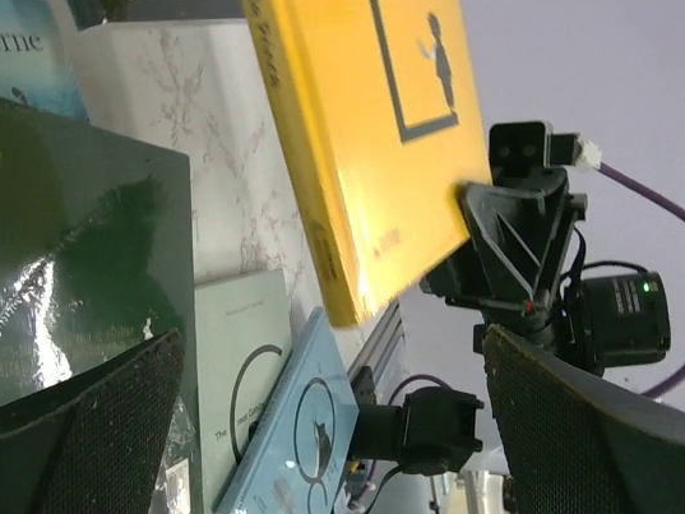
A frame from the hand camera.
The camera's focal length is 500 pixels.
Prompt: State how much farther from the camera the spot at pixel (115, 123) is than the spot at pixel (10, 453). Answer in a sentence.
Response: The spot at pixel (115, 123) sits 22.5 cm further back.

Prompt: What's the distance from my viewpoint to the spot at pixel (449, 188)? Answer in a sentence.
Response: I'd estimate 23.3 cm.

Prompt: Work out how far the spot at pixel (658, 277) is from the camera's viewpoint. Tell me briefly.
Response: About 33.3 cm.

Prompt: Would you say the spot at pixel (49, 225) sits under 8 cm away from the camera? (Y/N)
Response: N

